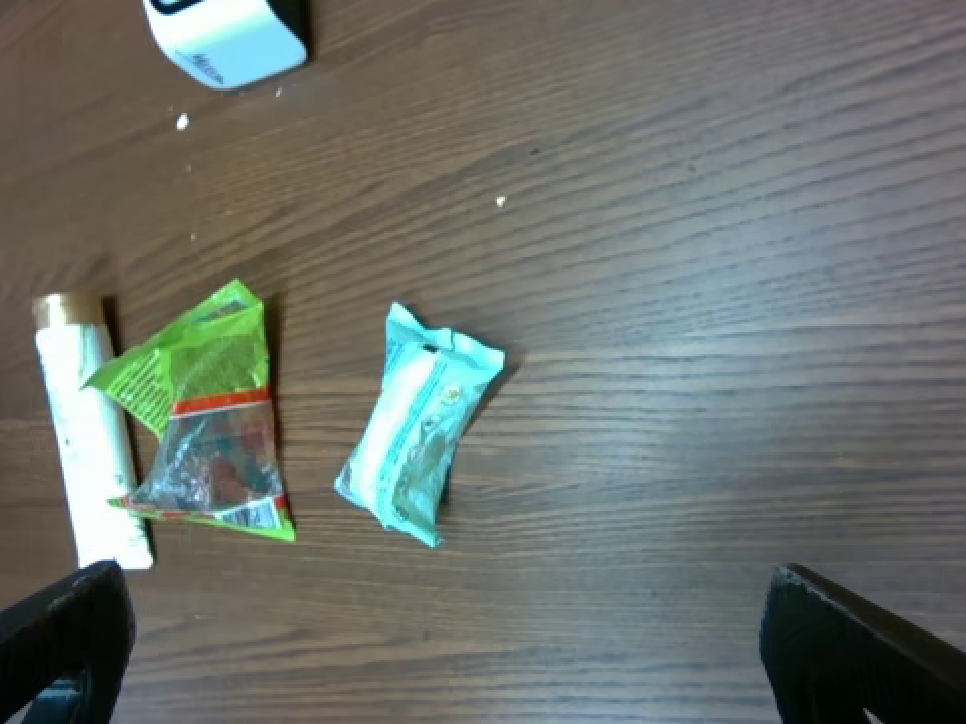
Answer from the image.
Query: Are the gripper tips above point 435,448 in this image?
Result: No.
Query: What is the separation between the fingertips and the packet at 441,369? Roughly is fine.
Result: Approximately 26 cm.
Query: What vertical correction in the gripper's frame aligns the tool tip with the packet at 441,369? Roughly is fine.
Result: 8 cm down.
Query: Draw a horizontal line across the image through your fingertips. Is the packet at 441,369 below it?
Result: No.
